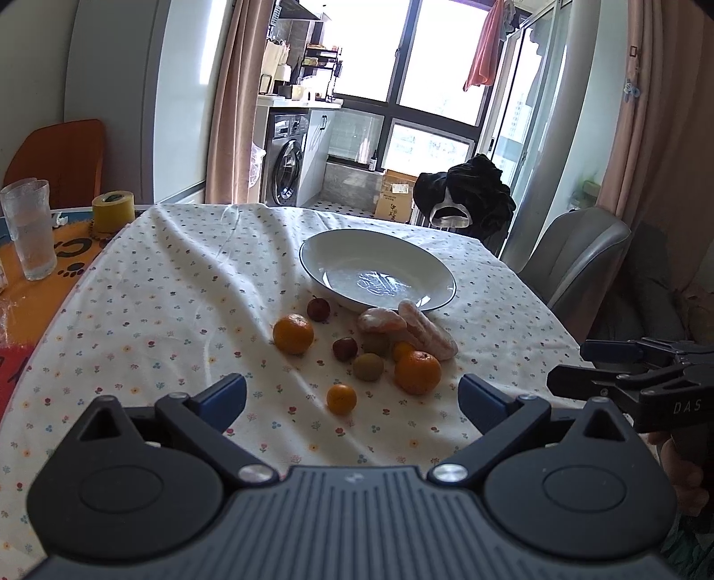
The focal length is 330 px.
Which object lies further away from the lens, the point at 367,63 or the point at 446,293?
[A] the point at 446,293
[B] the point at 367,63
[B]
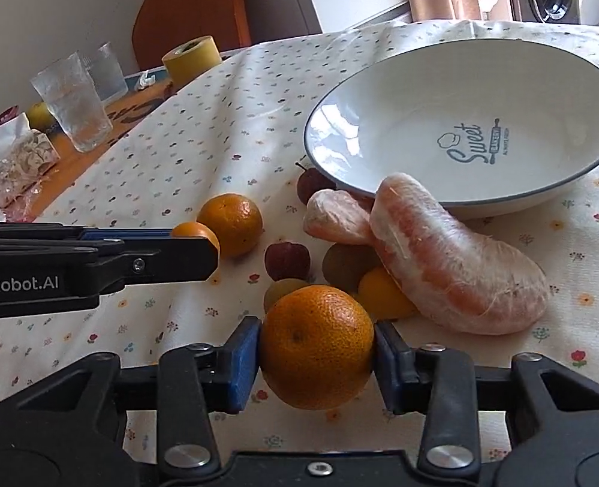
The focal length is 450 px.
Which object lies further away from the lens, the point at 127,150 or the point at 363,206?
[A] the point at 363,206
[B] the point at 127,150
[B]
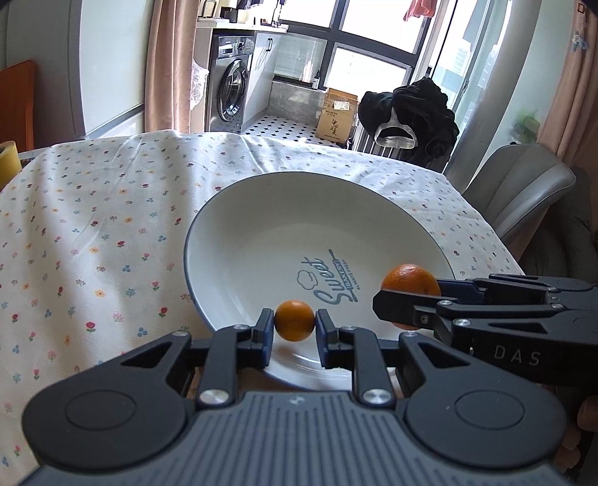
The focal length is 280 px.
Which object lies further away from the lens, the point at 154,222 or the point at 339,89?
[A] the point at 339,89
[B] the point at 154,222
[A]
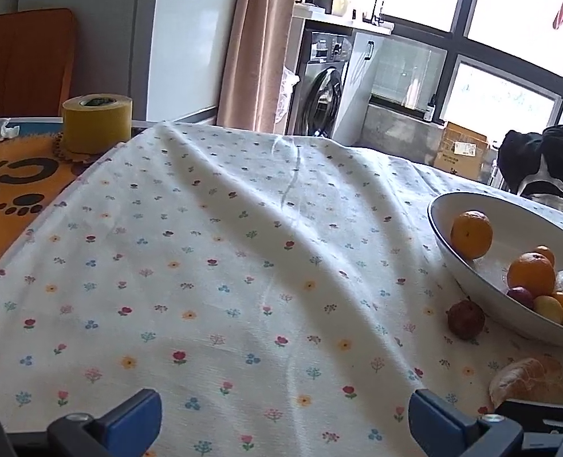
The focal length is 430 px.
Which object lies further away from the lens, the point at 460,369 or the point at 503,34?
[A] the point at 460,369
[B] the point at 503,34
[B]
